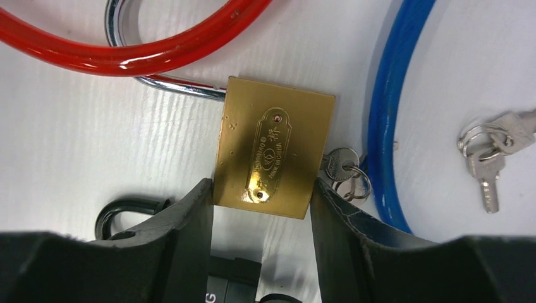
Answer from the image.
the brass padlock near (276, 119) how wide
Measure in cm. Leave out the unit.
5.0
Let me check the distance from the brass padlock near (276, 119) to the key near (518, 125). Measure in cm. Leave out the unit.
12.2
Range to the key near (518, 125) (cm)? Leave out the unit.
13.6
